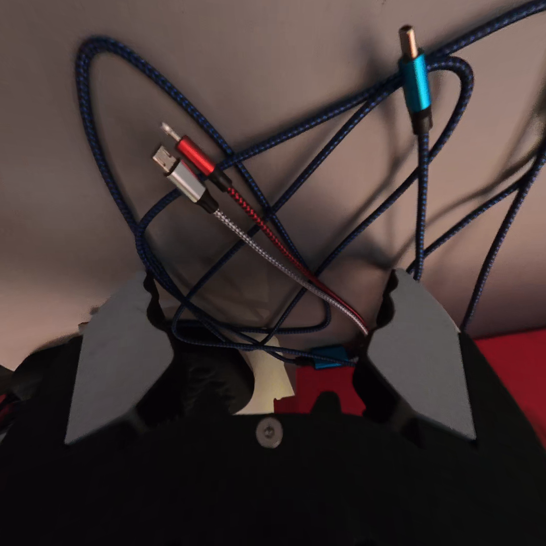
(1) Taking depth into account, what's the distance between pixel (512,188) and pixel (97,347) in centimeters? Round it. Number only.
Solution: 18
(2) whats closer to the camera pixel (511,299) or pixel (397,227)
Solution: pixel (397,227)
(3) How far is pixel (169,173) from where the picture was taken in centimeters? Round it. Number only.
Solution: 8
(4) Please estimate how far pixel (169,173) lies from pixel (511,299). Use centimeters. Round it. Number only.
Solution: 22
(5) In this picture, how far from the camera is pixel (433,166) in centimeters? Round it. Number only.
Solution: 10
